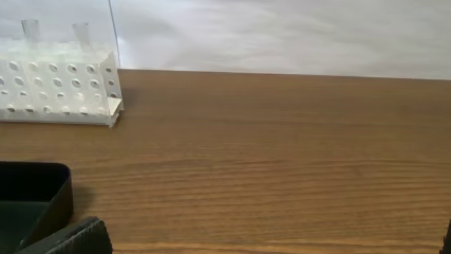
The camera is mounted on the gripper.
you're the gripper. is the black tray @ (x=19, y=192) less than 64 centimeters from your fingertips?
(a) Yes (b) No

a

